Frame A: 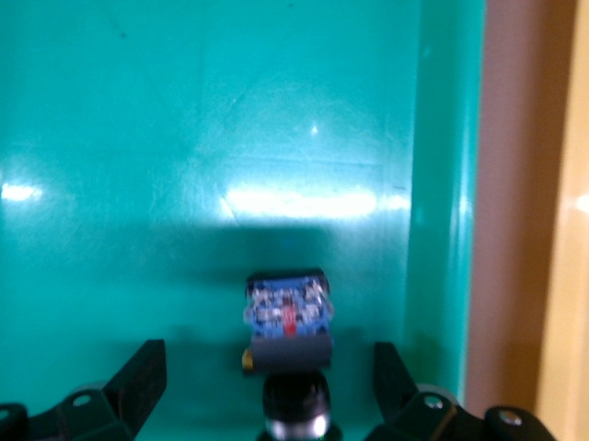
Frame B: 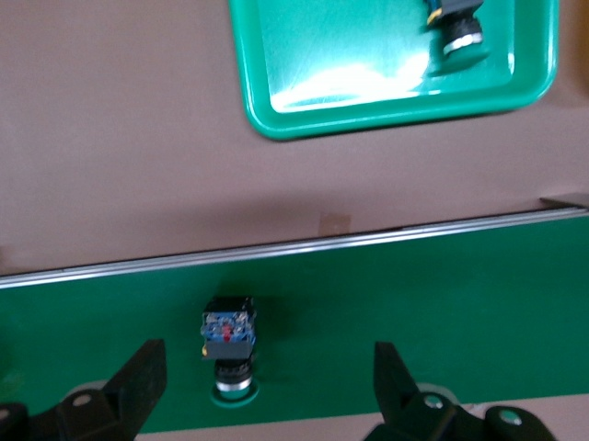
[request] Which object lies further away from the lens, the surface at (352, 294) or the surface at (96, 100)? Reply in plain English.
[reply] The surface at (96, 100).
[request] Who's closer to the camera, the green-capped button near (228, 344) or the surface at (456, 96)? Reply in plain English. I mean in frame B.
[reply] The green-capped button near (228, 344).
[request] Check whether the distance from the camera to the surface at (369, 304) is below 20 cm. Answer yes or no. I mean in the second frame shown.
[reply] no
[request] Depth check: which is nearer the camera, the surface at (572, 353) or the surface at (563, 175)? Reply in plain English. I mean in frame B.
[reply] The surface at (572, 353) is nearer.
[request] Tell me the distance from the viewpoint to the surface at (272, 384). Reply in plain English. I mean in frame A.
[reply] Looks like 14.9 cm.
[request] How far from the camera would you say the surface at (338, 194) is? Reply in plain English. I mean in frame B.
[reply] It's 33.3 cm away.
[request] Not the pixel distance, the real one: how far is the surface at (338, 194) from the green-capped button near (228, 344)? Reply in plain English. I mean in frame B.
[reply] About 16.4 cm.
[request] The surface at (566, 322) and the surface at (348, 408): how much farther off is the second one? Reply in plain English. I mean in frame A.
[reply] 2.8 cm behind.
